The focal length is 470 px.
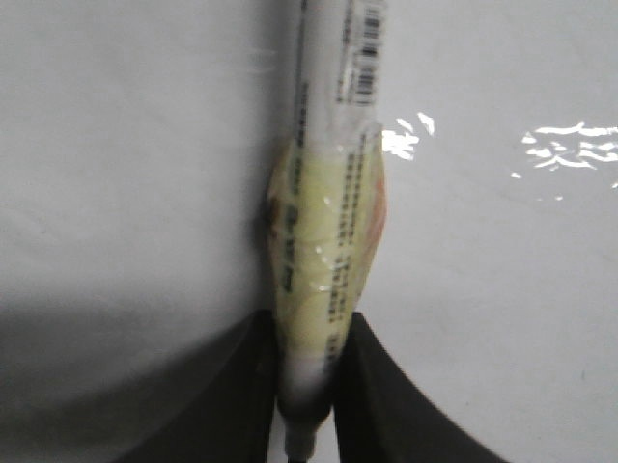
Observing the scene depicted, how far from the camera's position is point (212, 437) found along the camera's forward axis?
66 mm

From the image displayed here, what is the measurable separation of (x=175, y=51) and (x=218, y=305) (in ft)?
0.200

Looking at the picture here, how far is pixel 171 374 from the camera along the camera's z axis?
0.123 m

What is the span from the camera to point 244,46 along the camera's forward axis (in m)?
0.106

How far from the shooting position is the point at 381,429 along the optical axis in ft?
0.225

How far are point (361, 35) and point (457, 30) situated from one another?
39mm

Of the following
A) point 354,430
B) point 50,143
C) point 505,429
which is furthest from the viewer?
point 505,429

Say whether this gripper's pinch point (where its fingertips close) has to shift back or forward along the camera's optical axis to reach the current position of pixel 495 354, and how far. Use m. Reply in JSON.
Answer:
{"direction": "forward", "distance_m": 0.021}

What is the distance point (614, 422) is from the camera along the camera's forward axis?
152mm

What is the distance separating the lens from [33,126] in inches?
4.09

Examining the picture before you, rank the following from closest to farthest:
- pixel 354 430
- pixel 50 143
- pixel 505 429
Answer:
pixel 354 430 < pixel 50 143 < pixel 505 429

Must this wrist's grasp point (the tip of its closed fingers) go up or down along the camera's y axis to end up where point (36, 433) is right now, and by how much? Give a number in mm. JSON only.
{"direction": "down", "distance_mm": 23}

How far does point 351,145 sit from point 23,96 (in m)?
0.071

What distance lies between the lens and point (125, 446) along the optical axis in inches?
4.97

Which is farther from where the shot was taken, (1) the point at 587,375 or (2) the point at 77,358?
(1) the point at 587,375

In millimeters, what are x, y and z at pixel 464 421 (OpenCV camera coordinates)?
(46, 61, 141)

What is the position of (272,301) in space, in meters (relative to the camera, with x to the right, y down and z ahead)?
(-0.009, 0.023, 0.122)

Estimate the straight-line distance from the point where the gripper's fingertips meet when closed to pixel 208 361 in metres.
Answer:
0.027

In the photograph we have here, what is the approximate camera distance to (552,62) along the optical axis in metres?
0.117

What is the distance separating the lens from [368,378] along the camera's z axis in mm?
83

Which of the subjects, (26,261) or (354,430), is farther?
(26,261)

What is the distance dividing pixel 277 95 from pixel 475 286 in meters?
0.073

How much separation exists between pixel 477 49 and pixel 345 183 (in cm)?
5.4

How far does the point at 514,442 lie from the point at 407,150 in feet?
0.323

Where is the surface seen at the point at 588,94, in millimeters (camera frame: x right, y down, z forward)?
(70, -30, 121)

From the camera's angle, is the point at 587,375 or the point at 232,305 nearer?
the point at 232,305

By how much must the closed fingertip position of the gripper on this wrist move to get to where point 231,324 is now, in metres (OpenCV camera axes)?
(-0.020, -0.004, 0.006)
